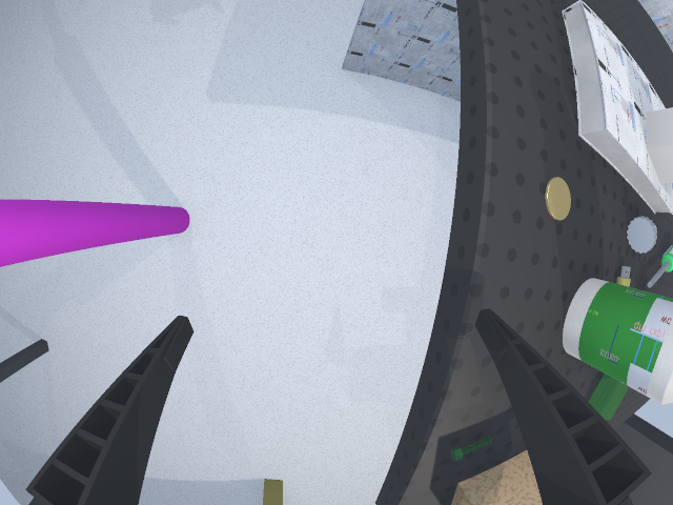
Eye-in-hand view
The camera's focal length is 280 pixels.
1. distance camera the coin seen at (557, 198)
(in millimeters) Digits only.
118
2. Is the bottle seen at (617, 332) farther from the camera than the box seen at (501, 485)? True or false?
False
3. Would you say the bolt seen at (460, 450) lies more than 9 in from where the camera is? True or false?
False
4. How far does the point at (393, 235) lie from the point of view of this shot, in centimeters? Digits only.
94.8
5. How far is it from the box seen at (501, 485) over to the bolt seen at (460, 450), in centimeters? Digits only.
6.3
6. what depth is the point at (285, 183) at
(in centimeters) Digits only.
87.7
